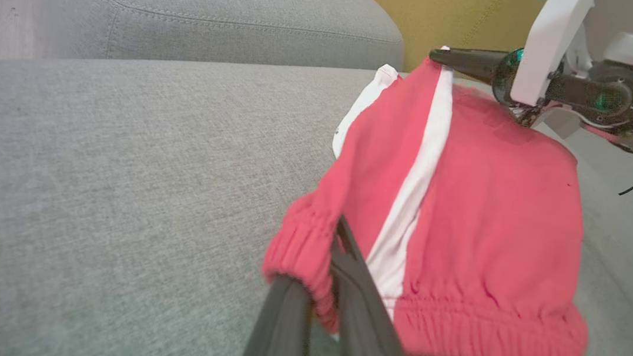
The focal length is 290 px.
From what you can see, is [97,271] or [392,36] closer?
[97,271]

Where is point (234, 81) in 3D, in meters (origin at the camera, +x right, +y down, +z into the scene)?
(-0.059, -0.069, 0.212)

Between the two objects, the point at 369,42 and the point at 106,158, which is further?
the point at 369,42

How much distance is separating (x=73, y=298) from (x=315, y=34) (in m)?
0.445

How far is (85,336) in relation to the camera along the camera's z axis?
0.284ft

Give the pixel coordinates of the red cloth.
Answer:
(491, 205)

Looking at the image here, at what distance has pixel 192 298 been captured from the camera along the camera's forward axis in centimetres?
10.5

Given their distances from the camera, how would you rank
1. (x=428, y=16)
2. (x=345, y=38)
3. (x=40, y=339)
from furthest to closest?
(x=428, y=16)
(x=345, y=38)
(x=40, y=339)

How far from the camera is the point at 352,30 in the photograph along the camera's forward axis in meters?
0.495

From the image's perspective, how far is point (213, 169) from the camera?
0.149 metres

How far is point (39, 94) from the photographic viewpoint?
0.480ft

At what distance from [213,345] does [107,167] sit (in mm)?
92

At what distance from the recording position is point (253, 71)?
231mm

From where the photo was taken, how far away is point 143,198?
125 millimetres

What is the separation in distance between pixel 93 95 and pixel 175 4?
229 millimetres

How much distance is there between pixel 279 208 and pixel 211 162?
4.3 cm

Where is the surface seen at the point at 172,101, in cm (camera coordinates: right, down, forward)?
(-8.6, -4.5, 17.5)

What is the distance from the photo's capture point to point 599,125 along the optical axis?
0.189 meters
